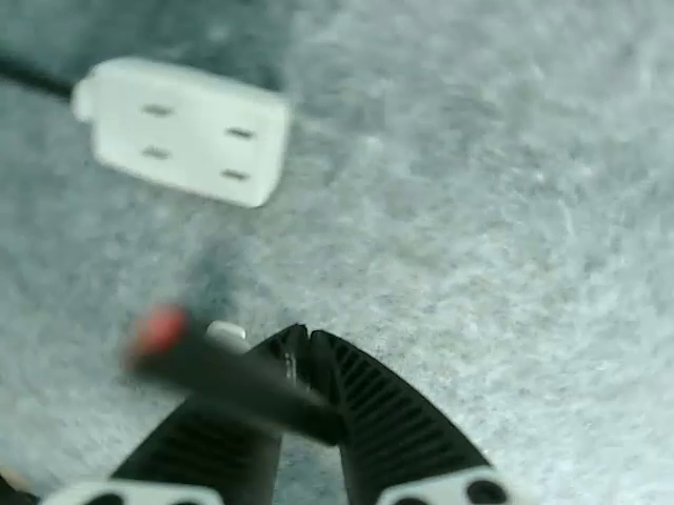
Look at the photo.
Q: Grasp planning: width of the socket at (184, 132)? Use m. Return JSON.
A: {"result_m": 0.033}
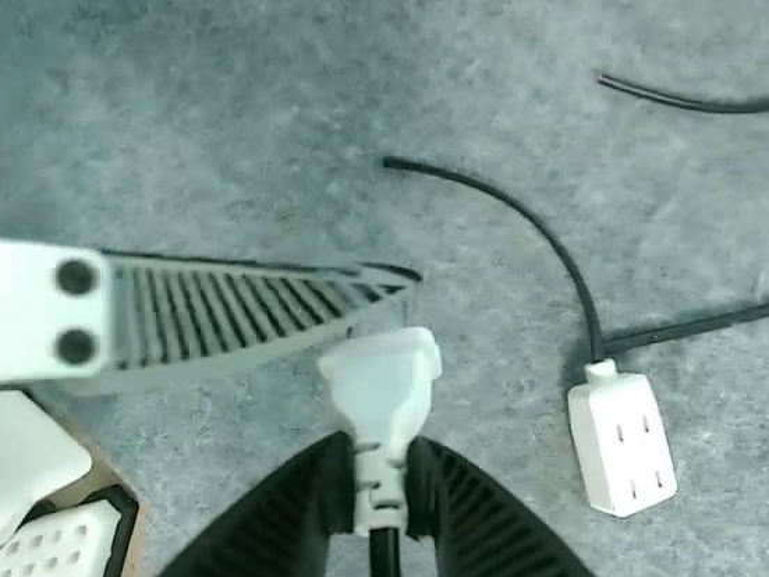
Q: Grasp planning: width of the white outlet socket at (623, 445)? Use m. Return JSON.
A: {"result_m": 0.032}
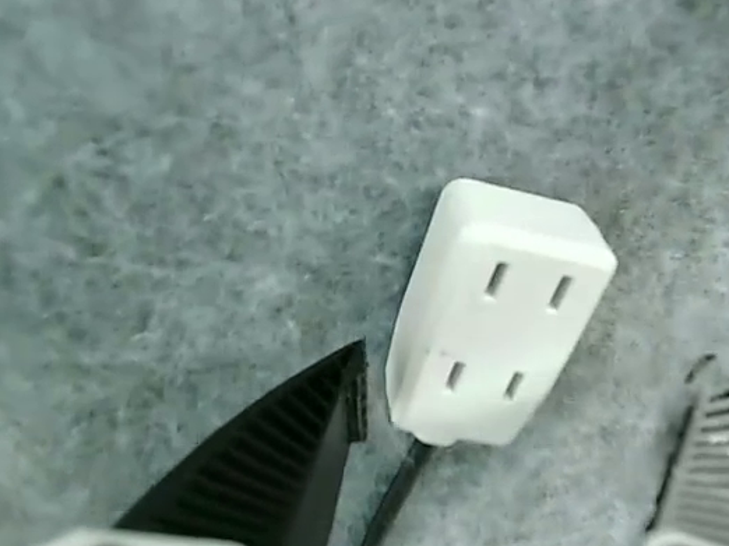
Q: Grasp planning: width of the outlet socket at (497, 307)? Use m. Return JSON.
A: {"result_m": 0.033}
